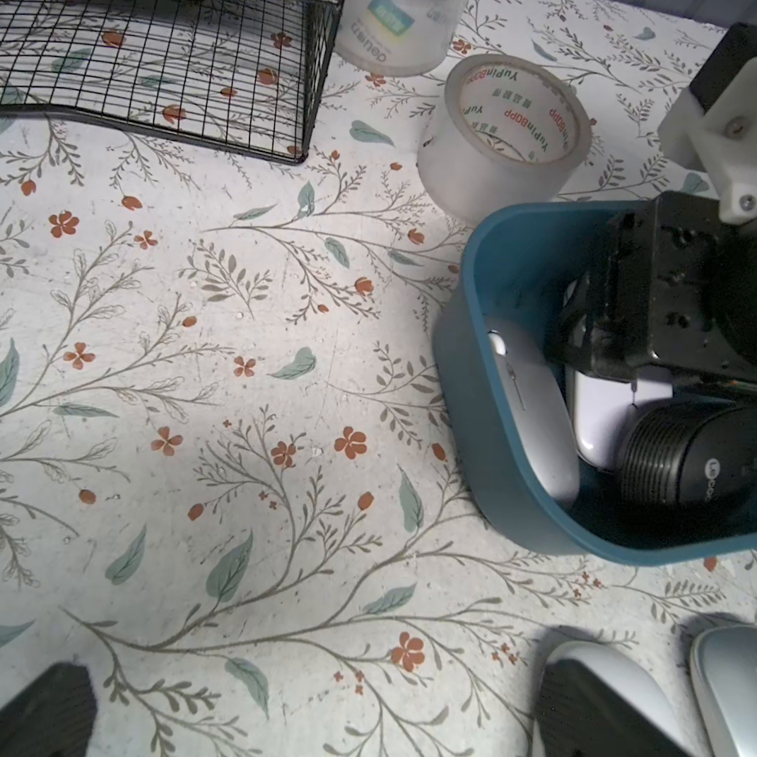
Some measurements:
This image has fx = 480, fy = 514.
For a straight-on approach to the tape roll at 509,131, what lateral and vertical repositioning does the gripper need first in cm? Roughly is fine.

Right 14 cm, up 10 cm.

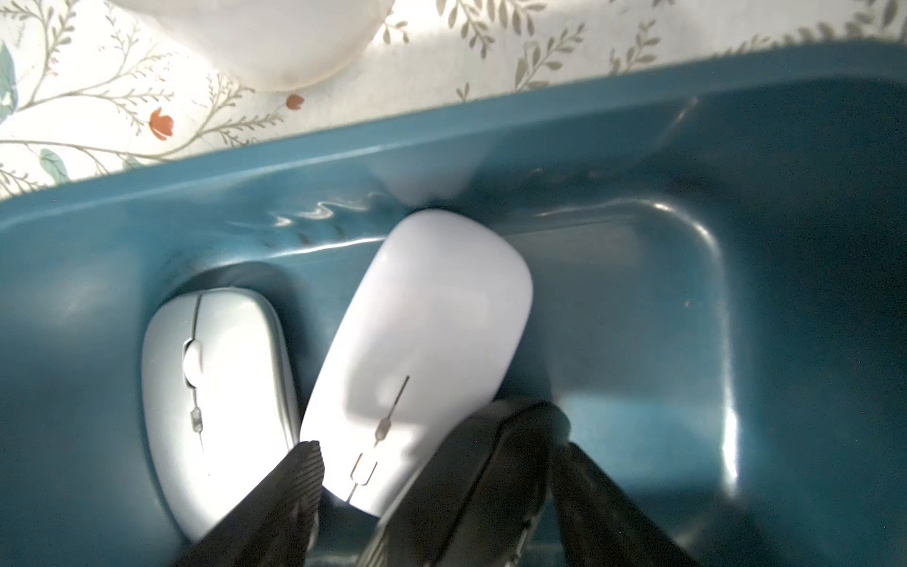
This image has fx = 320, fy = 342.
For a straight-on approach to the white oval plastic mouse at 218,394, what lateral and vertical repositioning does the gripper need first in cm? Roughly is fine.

Left 8 cm, up 0 cm.

